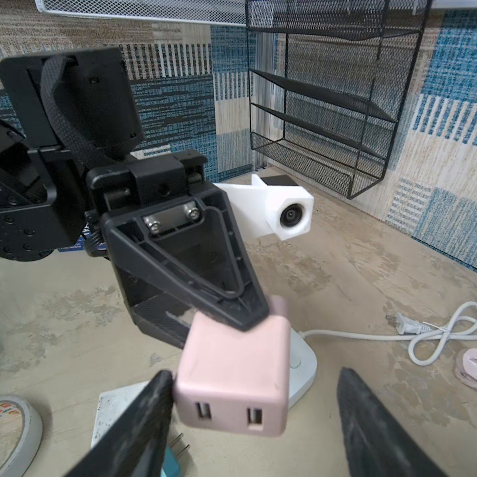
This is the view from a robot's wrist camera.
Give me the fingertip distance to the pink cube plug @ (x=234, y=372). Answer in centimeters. 0.9 cm
